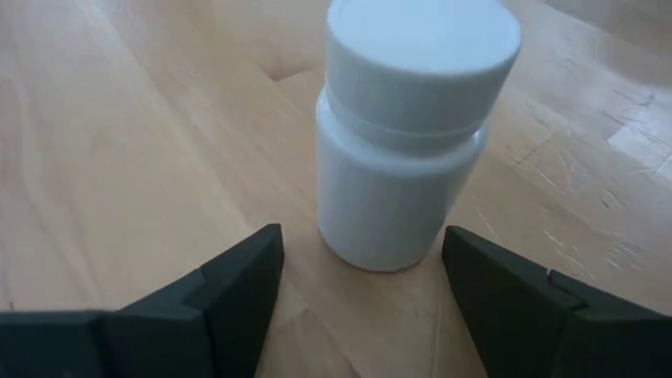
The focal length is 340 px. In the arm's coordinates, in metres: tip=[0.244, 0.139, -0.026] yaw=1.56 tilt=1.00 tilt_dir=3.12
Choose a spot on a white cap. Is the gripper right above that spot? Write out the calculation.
White cap: at (421, 53)
Where the gripper would land: (368, 249)
Gap right in the image: about 0.003 m
Gap up in the image: about 0.004 m
Image right, in the arm's axes = (cos(yaw), sin(yaw)) = (cos(1.56), sin(1.56)) = (0.011, 1.000)
Image up, in the arm's axes = (-sin(yaw), cos(yaw)) = (-1.000, 0.011)
Move = gap right * image right + gap up * image up = 0.003 * (0.011, 1.000) + 0.004 * (-1.000, 0.011) = (-0.004, 0.003) m
Goal = tip + move = (0.244, 0.139) + (-0.004, 0.003) = (0.240, 0.142) m
Length of the move = sqrt((-0.004)^2 + 0.003^2) = 0.005 m
Lined up (within 0.02 m)? 0.005 < 0.02, so yes
